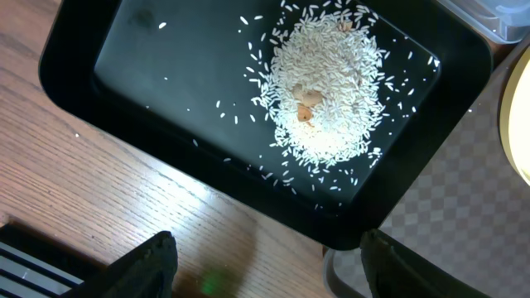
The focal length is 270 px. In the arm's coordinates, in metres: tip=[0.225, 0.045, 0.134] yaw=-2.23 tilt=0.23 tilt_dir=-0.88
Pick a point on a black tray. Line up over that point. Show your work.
Black tray: pixel (94, 78)
Spot straight below the gripper: (257, 150)
Gap right in the image ≈ -0.132 m
Gap up in the image ≈ 0.060 m
Image right, in the arm's axes = (cos(yaw), sin(yaw)) = (cos(-2.23), sin(-2.23)) = (-0.612, -0.790)
Image up, in the arm's axes = (-sin(yaw), cos(yaw)) = (0.790, -0.612)
Move = gap right × image right + gap up × image up = -0.132 × (-0.612, -0.790) + 0.060 × (0.790, -0.612) = (0.128, 0.068) m
Goal = tip + move = (0.225, 0.045) + (0.128, 0.068) = (0.353, 0.113) m
Length of the move = √(0.128² + 0.068²) = 0.145 m
Already lined up (within 0.02 m)? 0.145 ≥ 0.02, so no
